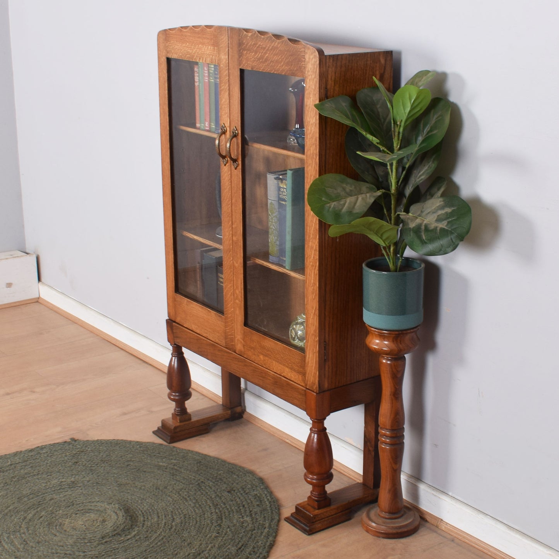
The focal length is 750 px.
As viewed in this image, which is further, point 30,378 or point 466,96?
point 30,378

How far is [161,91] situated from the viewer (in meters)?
2.33

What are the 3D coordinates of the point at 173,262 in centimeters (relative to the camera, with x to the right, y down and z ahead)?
(-35, -5, 246)

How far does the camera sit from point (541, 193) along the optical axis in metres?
1.67

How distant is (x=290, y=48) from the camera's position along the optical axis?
1.78 meters

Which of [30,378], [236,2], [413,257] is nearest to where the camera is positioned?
[413,257]

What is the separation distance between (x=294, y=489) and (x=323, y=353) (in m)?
0.60

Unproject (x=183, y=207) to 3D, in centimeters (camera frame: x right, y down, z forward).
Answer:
(-30, -23, 237)

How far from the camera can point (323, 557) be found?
77.5 inches

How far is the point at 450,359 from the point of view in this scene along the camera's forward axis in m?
1.97

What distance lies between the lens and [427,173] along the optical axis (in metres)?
1.78

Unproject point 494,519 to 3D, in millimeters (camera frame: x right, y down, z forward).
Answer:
(556, 621, 1947)

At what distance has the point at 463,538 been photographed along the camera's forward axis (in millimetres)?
2020

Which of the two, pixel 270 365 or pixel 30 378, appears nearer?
pixel 270 365

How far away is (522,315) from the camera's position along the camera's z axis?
5.81 ft

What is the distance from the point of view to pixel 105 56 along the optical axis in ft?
10.3

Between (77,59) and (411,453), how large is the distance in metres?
2.28

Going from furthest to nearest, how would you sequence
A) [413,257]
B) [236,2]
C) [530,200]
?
[236,2] > [413,257] > [530,200]

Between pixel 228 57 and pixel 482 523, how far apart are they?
1396 mm

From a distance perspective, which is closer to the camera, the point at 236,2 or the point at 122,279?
the point at 236,2

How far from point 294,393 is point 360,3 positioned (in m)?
1.05

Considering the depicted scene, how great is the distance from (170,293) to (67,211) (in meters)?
1.44

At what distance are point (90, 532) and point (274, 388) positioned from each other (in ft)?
2.08
